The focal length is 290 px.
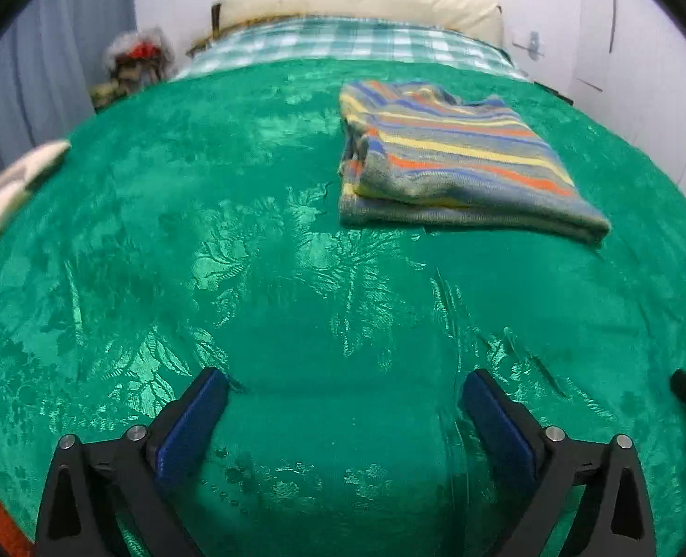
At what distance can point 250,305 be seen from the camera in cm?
11.5

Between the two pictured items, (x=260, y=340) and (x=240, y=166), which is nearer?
(x=260, y=340)

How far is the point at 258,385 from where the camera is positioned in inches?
3.66

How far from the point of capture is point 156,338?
0.340ft

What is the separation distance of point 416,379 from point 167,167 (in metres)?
0.267

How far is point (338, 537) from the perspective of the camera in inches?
2.51

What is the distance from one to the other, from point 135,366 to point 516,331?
0.544ft

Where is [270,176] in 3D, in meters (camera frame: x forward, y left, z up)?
(0.186, 0.050, 0.071)

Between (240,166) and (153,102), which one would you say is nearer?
(240,166)

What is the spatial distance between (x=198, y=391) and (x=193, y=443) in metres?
0.018

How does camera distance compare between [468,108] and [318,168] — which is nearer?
[318,168]

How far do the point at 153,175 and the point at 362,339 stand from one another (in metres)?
0.241

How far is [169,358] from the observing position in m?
0.098

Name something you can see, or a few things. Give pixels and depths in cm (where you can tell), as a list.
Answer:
- patterned cloth (11, 185)
- green bedspread (263, 279): 12.5 cm

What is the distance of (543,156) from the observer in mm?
190

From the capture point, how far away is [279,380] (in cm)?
9.4

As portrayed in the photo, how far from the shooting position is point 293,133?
0.798ft

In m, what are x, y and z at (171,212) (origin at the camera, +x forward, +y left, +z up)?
(0.166, 0.115, 0.046)
